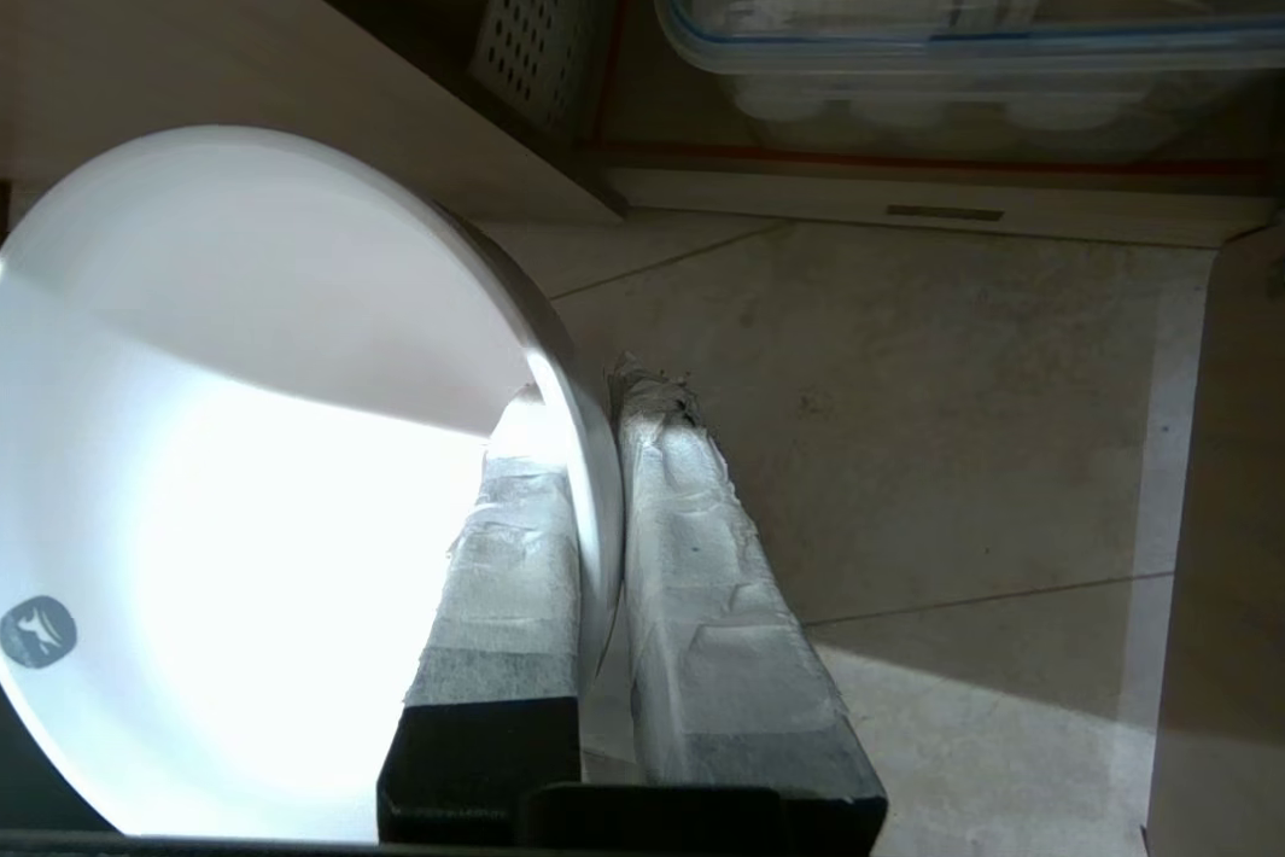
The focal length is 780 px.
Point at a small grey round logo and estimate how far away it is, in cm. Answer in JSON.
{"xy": [36, 631], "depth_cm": 13.4}
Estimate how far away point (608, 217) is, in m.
0.628
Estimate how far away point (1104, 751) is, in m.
0.584
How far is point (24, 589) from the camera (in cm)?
13.5
